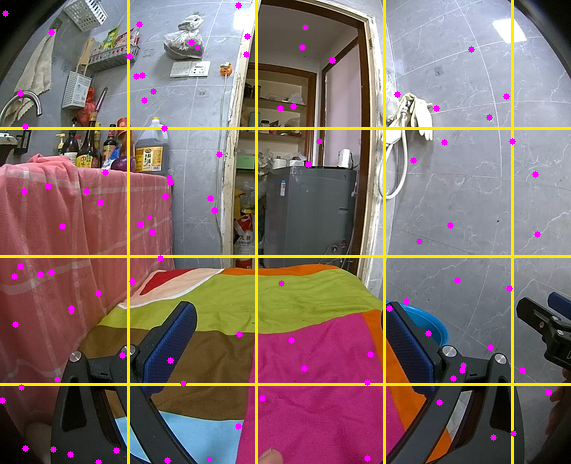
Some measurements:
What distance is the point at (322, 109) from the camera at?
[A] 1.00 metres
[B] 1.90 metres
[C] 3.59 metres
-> [B] 1.90 metres
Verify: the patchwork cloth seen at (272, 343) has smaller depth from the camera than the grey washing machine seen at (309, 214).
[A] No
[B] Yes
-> [B] Yes
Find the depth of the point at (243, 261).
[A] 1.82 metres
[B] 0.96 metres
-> [A] 1.82 metres
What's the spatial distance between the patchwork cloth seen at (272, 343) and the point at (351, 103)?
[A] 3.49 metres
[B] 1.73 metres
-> [B] 1.73 metres
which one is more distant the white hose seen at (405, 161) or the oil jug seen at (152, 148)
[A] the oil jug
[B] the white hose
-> [B] the white hose
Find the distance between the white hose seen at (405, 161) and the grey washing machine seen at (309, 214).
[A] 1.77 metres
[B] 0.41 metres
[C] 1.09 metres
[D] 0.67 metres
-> [D] 0.67 metres
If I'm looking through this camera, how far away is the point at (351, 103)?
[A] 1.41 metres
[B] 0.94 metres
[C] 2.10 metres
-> [A] 1.41 metres
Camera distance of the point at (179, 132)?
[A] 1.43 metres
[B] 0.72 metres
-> [B] 0.72 metres
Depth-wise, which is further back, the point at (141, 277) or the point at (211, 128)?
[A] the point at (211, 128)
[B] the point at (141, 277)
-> [A] the point at (211, 128)
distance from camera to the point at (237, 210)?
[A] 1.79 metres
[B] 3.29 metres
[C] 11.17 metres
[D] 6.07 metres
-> [A] 1.79 metres
